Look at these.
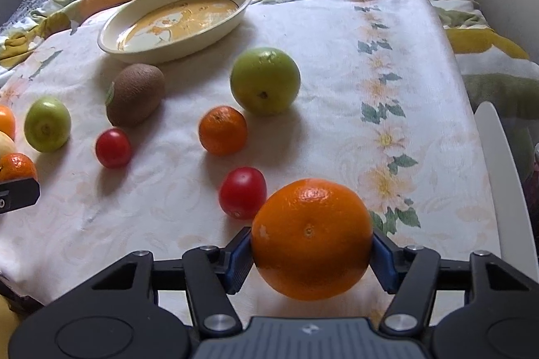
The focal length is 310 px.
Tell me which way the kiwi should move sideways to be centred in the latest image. right
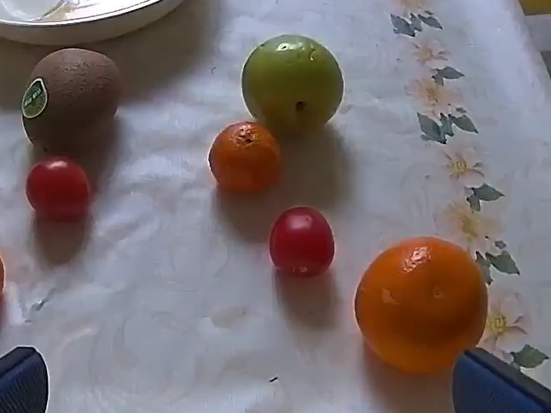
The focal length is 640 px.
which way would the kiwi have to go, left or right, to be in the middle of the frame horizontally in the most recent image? right
